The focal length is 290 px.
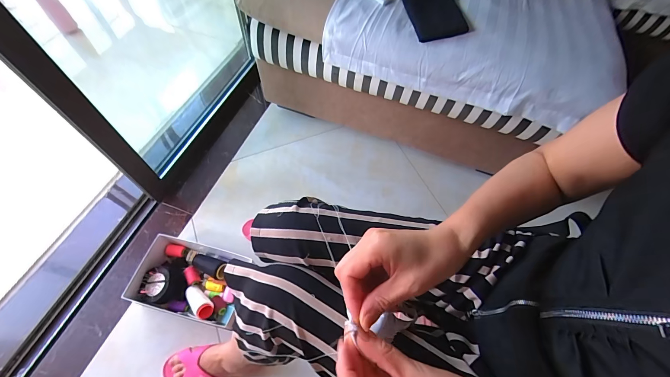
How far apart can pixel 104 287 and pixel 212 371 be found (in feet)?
1.39

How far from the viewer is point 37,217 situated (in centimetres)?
96.7

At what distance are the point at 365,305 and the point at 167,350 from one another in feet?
2.53

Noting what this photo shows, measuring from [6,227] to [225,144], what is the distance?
2.441 feet

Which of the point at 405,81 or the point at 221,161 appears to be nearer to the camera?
the point at 405,81

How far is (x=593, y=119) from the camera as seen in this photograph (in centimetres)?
31.2

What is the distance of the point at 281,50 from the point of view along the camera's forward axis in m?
0.91

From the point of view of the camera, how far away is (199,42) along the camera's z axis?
155.1 cm

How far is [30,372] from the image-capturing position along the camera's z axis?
73.3 centimetres

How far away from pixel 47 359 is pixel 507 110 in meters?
1.37

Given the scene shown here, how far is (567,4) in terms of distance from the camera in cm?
97.4

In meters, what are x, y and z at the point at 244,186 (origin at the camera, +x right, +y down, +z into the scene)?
(-0.326, -0.007, 1.037)

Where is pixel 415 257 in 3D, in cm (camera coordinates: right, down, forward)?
(7.0, 6.0, 25.0)

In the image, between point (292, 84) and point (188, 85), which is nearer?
point (292, 84)

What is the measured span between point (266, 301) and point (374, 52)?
2.247ft

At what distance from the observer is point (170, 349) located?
0.77 m

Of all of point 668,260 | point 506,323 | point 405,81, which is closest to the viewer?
point 668,260

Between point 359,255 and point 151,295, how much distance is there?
75.8cm

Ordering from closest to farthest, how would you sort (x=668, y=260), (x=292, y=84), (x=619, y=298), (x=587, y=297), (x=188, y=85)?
(x=668, y=260) → (x=619, y=298) → (x=587, y=297) → (x=292, y=84) → (x=188, y=85)

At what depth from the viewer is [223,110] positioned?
1230mm

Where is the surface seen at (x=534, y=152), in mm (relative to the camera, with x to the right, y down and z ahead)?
(261, -47, 378)

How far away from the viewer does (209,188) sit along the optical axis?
40.09 inches
